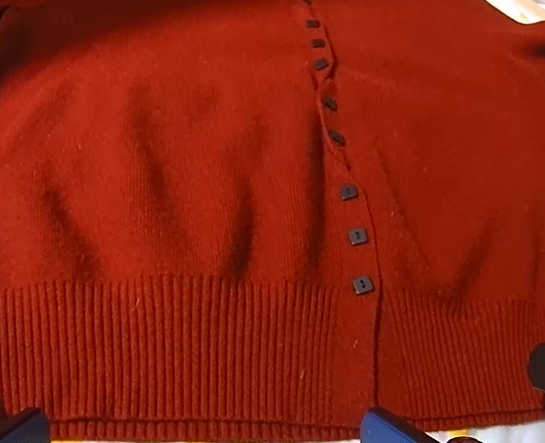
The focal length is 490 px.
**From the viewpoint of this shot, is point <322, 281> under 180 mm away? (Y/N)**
N.

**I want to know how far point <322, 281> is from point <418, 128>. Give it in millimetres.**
147 mm.

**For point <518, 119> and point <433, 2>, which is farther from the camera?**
Point <433, 2>.

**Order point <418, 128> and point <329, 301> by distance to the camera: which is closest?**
Point <329, 301>.

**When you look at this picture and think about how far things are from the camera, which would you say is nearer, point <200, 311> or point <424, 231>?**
Point <200, 311>.

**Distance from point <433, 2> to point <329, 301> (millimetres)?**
358 mm.

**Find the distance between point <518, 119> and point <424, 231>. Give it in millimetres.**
171 mm.

